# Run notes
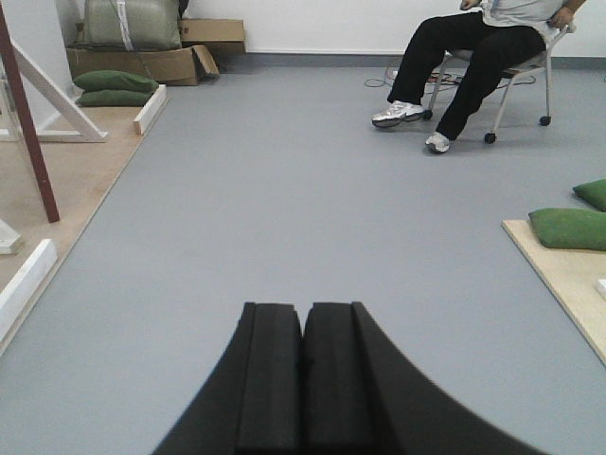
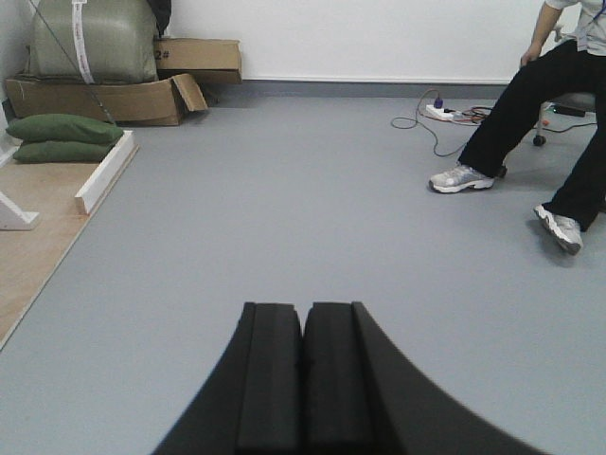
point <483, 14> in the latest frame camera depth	2.87 m
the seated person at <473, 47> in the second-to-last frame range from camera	2.56 m
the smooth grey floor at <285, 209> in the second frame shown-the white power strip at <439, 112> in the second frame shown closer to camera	the smooth grey floor
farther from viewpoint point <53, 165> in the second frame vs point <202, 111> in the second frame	point <202, 111> in the second frame
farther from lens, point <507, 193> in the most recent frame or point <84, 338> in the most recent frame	point <507, 193> in the most recent frame
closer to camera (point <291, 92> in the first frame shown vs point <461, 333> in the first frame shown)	point <461, 333> in the first frame shown
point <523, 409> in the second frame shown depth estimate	1.16 m
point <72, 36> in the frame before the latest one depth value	3.44 m
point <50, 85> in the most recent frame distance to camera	2.49 m
